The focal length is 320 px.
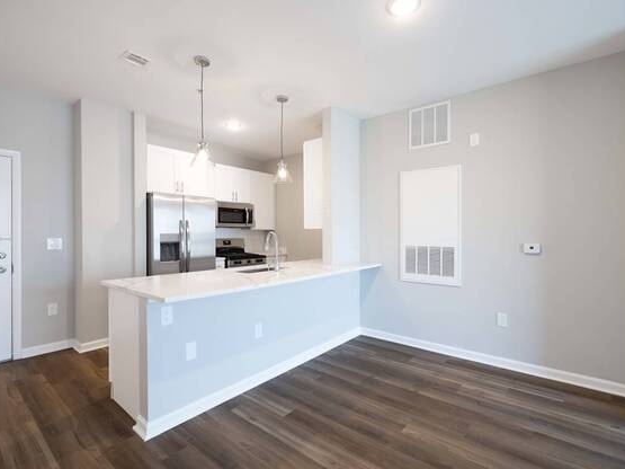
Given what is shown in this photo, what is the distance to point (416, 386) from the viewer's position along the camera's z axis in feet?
8.81

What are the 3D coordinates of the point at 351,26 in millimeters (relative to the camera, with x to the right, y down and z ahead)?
(268, -1400, 2172)

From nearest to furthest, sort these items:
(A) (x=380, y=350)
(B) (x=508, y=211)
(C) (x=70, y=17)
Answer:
1. (C) (x=70, y=17)
2. (B) (x=508, y=211)
3. (A) (x=380, y=350)

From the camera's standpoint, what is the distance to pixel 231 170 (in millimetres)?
5102

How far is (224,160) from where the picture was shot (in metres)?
5.40

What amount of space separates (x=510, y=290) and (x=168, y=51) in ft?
11.5

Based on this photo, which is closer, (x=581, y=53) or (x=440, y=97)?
(x=581, y=53)

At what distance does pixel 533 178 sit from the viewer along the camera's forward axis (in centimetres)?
282

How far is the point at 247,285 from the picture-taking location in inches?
88.1

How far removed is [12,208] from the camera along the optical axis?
10.7ft

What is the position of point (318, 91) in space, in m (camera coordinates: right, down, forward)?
(0.06, -1.40, 3.18)

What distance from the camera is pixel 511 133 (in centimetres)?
293

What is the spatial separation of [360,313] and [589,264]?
2.31 meters

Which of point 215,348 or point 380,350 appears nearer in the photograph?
point 215,348

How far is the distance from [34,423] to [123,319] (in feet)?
2.82

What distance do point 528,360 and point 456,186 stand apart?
1727mm

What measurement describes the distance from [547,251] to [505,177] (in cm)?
75

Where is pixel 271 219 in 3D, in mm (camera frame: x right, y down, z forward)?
(-726, -275, 5855)

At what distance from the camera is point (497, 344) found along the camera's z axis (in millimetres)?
3036

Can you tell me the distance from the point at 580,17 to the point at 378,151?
204 centimetres

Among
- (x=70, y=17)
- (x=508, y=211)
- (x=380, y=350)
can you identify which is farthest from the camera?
(x=380, y=350)

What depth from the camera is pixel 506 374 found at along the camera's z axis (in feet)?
9.37
